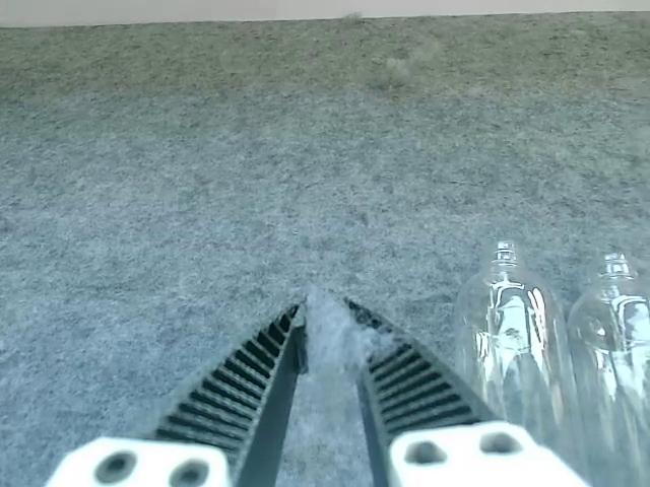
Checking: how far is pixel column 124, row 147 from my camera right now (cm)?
29.8 cm.

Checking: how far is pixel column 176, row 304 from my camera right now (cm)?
21.9 cm.

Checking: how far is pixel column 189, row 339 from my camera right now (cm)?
20.7 cm.

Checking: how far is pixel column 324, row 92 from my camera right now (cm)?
32.5 cm.

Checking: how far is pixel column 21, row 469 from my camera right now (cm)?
17.5 cm.

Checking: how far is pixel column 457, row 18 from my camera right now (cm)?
38.1 cm.

